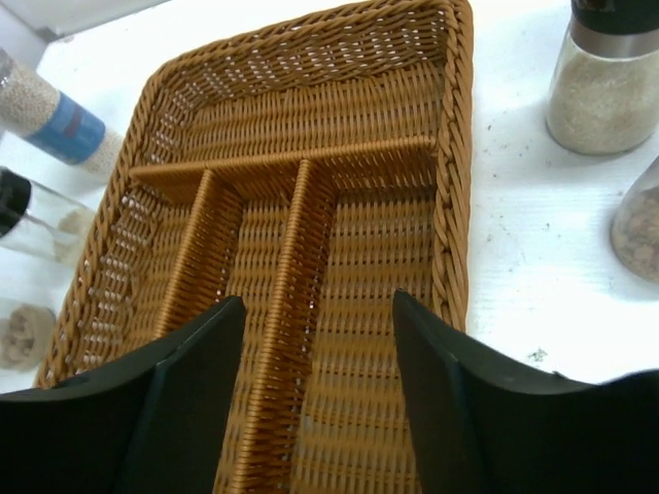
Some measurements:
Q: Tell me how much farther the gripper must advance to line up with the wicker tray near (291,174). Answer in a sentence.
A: The wicker tray lies ahead of the gripper tips, along the gripper axis, by 0.149 m.
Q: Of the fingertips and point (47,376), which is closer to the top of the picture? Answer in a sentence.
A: The fingertips are closer to the top edge than point (47,376).
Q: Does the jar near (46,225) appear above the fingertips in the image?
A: Yes.
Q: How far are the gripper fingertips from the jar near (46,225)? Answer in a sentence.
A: The separation between the fingertips and the jar near (46,225) measures 0.322 m.
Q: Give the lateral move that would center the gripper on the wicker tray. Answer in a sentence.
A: Centering the tool tip on the wicker tray calls for a sideways translation of 0.022 m left.
